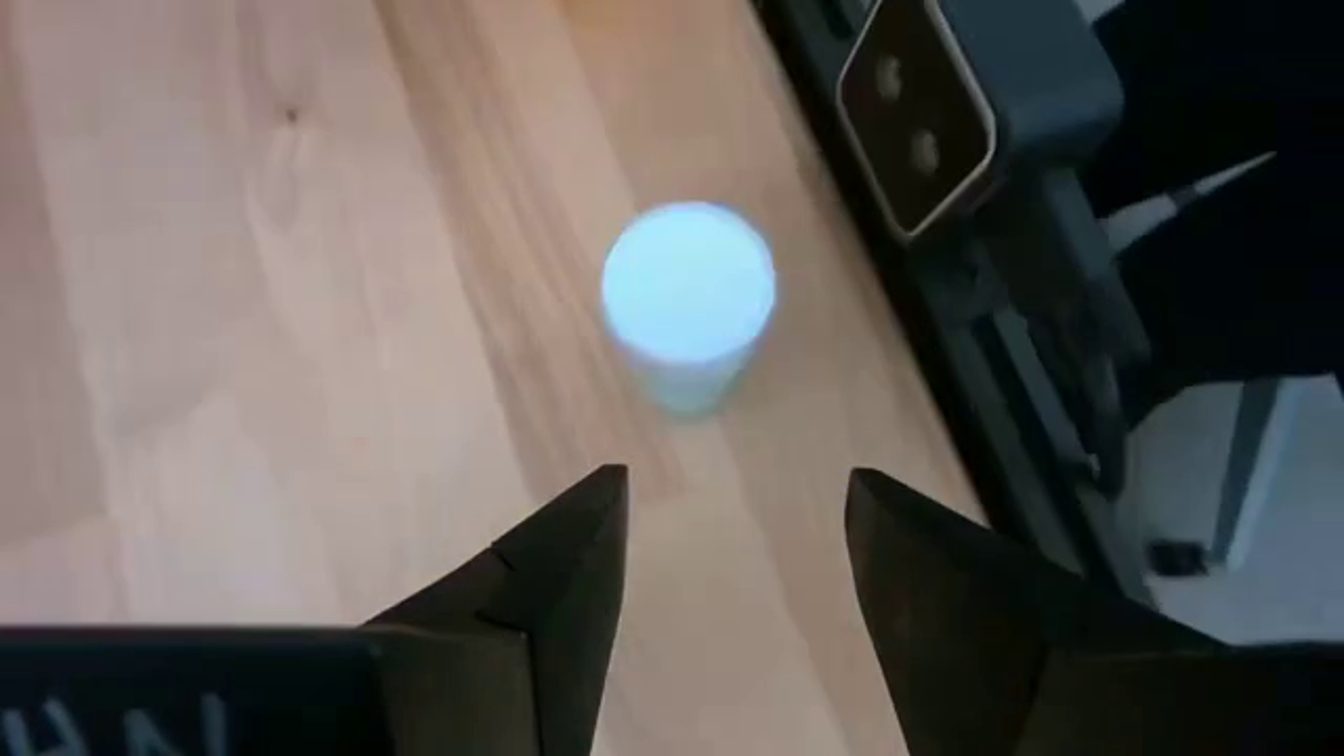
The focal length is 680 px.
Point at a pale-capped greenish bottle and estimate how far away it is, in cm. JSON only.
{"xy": [689, 284], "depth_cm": 10.3}
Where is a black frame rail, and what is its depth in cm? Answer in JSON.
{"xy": [988, 274], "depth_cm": 15.6}
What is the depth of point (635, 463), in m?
0.159
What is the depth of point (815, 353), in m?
0.165
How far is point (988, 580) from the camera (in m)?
0.067
